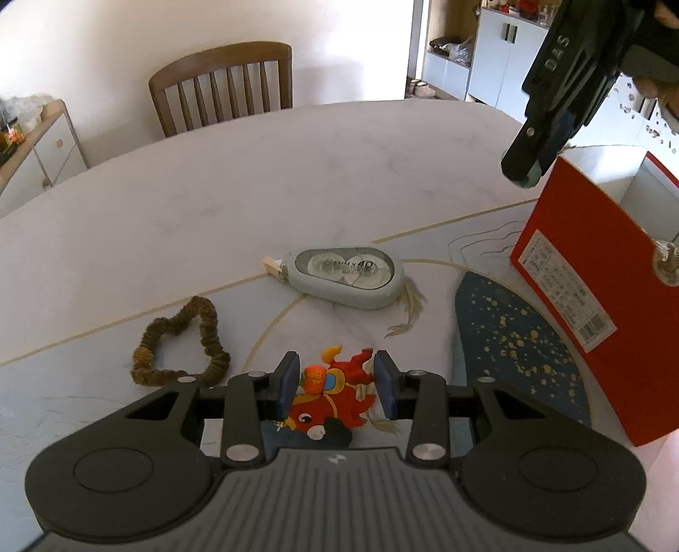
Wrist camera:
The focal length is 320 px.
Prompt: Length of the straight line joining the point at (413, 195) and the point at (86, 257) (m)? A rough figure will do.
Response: 0.34 m

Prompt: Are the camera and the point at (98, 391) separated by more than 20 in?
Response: nope

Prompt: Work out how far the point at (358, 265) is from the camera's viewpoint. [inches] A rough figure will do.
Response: 9 in

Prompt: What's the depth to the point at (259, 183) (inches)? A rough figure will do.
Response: 12 in

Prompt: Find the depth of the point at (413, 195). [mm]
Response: 301 mm

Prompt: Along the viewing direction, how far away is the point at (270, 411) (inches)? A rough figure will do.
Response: 4 in

